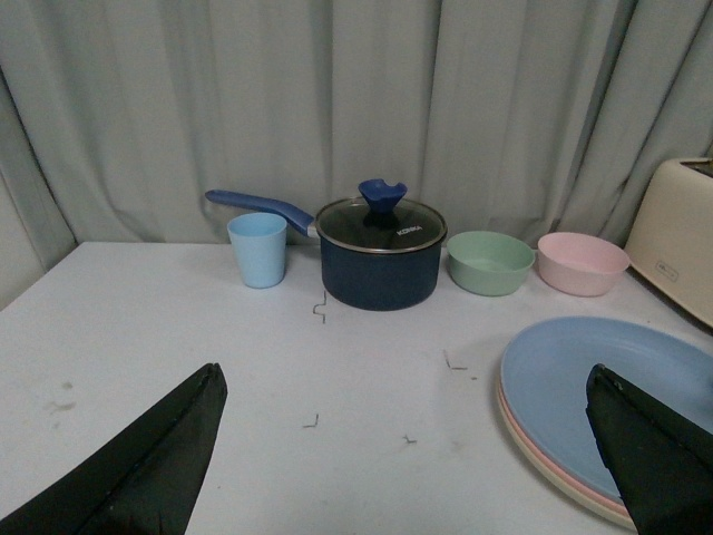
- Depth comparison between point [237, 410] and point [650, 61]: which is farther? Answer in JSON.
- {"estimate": "point [650, 61]"}
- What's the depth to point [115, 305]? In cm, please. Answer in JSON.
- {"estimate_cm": 56.6}
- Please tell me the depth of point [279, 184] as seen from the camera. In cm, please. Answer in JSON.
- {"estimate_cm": 62.6}
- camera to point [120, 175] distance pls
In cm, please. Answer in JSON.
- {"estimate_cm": 62.2}
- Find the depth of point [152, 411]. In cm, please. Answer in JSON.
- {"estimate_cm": 8.1}
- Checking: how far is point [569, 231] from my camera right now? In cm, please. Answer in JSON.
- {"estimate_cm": 68.5}
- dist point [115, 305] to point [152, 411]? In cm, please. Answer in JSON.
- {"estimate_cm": 55.6}
